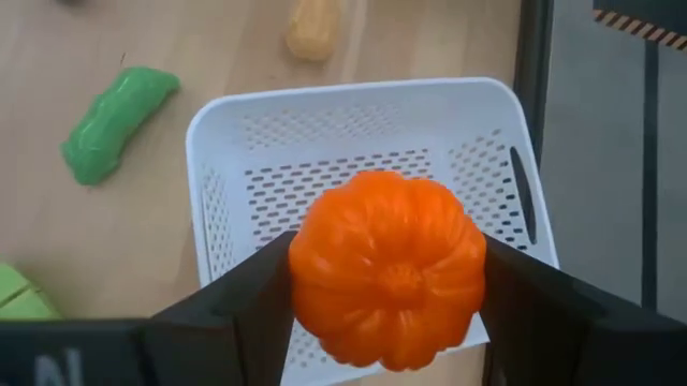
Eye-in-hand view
- the orange toy pumpkin fingertip range: 2.5 centimeters.
